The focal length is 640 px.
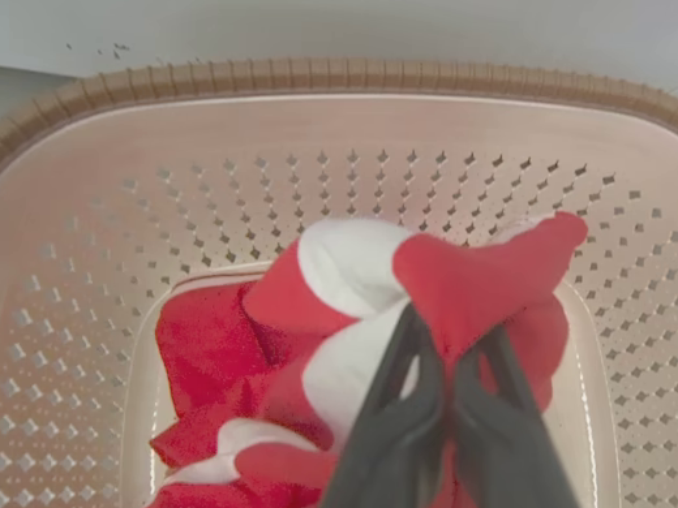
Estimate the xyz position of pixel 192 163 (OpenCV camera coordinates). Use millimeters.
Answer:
(-57, -36, 273)

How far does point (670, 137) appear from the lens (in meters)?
0.234

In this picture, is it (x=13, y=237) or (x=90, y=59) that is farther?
(x=90, y=59)

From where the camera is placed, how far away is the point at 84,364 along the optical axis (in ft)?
0.964

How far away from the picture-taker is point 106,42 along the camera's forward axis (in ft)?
1.116

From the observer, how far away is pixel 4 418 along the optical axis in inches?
9.82

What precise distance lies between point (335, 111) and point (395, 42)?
0.203ft

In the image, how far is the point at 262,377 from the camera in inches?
11.02

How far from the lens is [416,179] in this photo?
292 millimetres

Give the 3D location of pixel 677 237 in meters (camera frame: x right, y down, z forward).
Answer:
(0.146, -0.007, 0.259)

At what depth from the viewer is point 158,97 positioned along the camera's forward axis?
24.3cm

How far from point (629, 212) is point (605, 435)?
0.123 metres

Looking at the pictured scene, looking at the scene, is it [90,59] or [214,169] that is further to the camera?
[90,59]

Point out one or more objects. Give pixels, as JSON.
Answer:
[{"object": "red clothes", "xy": [481, 282]}]

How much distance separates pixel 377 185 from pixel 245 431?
0.120 meters

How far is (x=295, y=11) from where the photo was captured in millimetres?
285

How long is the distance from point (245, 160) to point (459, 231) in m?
0.113
